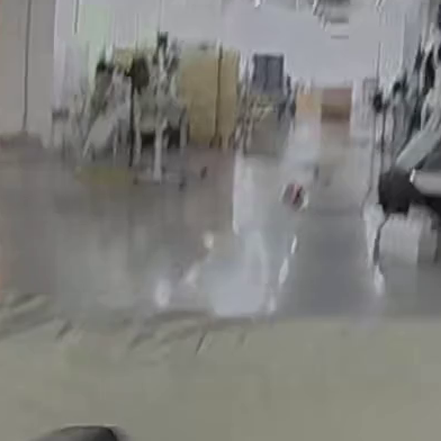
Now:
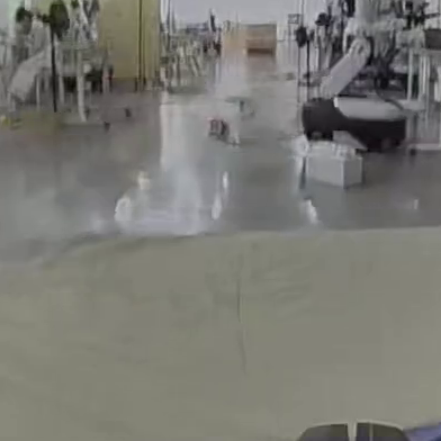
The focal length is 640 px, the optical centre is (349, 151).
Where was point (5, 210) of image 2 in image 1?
[77, 264]
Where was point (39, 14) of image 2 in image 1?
[120, 68]
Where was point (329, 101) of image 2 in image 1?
[405, 174]
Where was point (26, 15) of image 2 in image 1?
[107, 68]
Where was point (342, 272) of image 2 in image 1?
[427, 365]
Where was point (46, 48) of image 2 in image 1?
[125, 103]
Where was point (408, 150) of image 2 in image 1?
out of view
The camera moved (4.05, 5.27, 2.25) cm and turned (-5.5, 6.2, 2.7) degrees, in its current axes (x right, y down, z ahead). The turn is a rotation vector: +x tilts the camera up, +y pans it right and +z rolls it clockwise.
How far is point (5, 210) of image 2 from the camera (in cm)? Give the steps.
Same point in image 1: (77, 264)
Lens distortion: too large to triangulate
Estimated depth ≈ 296.5 cm
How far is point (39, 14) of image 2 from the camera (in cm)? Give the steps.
Same point in image 1: (120, 68)
Lens distortion: too large to triangulate
Estimated depth ≈ 620.1 cm
